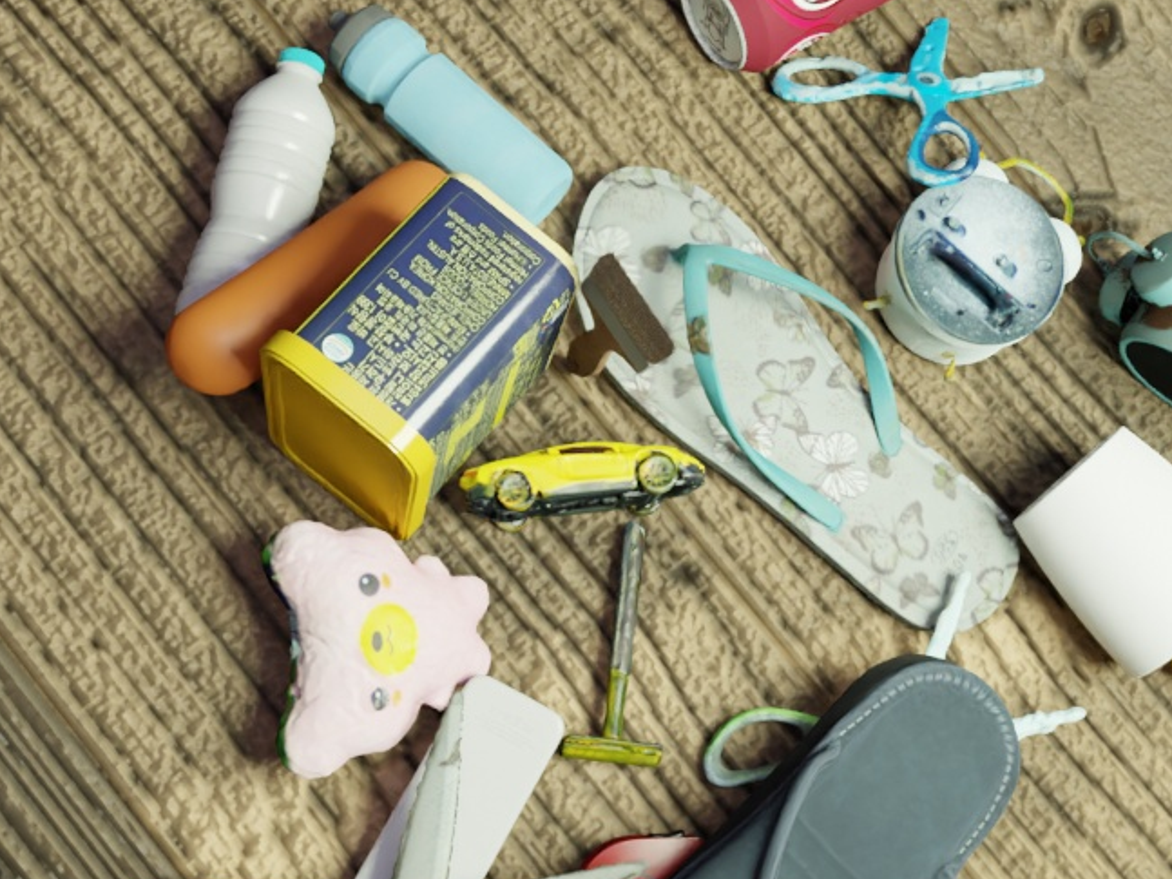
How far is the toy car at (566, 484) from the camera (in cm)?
72.1
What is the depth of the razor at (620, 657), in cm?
72.0
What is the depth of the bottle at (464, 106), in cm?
75.6
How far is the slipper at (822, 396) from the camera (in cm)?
75.1
